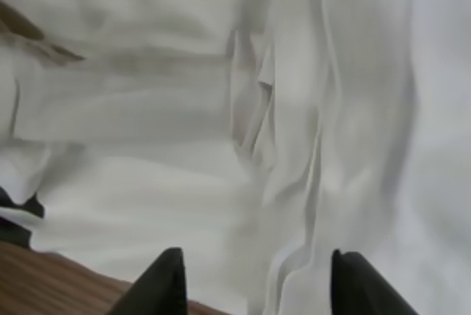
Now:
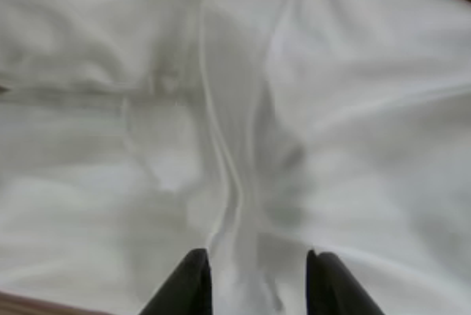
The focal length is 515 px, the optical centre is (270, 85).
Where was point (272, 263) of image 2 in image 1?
out of view
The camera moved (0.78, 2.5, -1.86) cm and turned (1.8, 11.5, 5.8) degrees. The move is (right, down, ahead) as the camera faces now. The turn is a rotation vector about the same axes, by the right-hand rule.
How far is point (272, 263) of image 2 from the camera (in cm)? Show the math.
Same point in image 1: out of view, so can't triangulate
Depth ≈ 19.2 cm
